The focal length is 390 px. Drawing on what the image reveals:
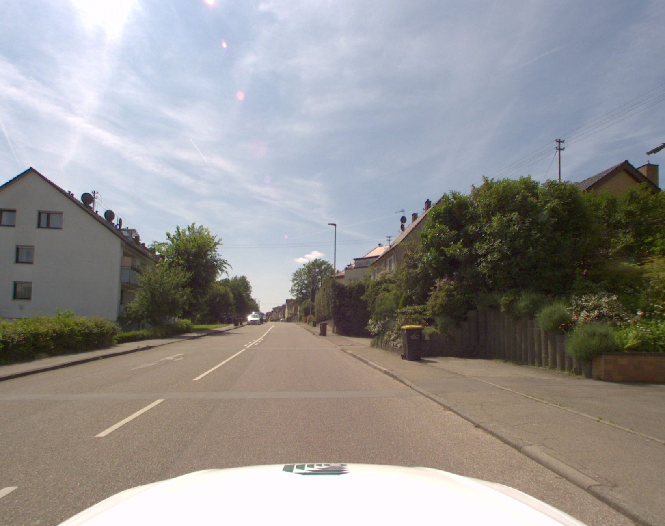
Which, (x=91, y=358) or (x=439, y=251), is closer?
(x=91, y=358)

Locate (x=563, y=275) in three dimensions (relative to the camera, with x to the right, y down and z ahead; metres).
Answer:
(7.61, 0.49, 13.60)

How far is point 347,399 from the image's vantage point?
22.8ft

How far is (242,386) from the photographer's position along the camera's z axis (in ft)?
27.2

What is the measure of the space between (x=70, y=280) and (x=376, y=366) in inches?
1051

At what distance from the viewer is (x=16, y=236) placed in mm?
27820

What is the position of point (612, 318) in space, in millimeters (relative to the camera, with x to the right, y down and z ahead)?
(6977, 1416, 10192)

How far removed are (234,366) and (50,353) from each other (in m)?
6.84

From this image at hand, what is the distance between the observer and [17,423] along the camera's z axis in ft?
17.3

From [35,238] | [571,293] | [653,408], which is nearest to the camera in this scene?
[653,408]

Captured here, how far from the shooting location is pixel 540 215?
1259 cm

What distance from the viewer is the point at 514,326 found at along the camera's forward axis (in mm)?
12171

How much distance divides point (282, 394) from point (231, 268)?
29235 millimetres

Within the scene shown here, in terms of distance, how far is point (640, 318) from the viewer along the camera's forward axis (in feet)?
33.5

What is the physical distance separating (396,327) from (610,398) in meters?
8.96

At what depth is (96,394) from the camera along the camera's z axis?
737cm

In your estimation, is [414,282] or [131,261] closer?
[414,282]

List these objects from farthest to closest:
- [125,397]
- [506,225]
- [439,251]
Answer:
[439,251] > [506,225] > [125,397]

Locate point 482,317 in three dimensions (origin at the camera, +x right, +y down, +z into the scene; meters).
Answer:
(5.15, 1.90, 13.84)

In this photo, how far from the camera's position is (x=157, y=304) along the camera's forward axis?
995 inches

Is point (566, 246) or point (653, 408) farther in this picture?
point (566, 246)

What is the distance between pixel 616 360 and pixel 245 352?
1233 centimetres

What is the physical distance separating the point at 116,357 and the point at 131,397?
7.91m
